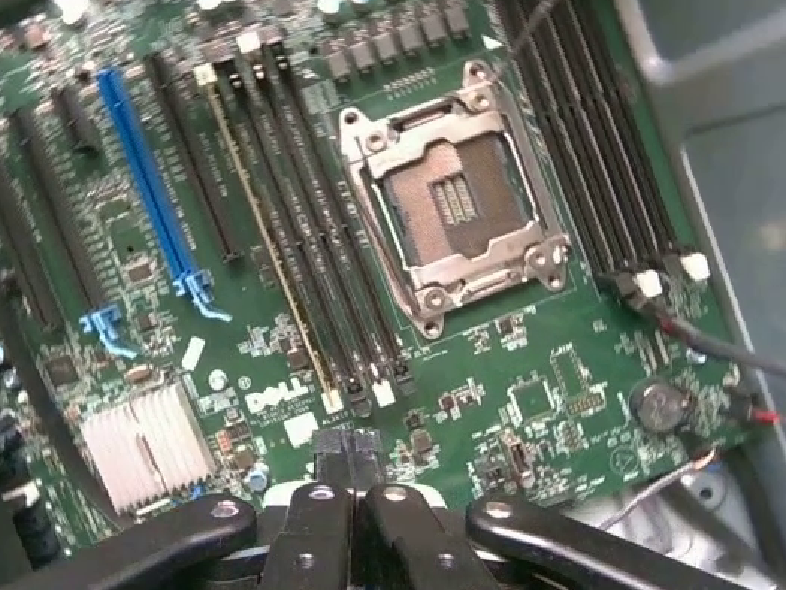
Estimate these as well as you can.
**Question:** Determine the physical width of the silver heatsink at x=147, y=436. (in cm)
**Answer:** 4.5 centimetres

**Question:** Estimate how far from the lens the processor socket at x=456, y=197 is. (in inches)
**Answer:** 9.8 inches

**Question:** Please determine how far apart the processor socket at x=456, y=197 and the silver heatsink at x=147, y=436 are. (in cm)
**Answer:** 16.3 centimetres

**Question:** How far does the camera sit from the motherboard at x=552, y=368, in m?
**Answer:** 0.252 metres

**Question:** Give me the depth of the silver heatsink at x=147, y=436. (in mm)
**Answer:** 243 millimetres

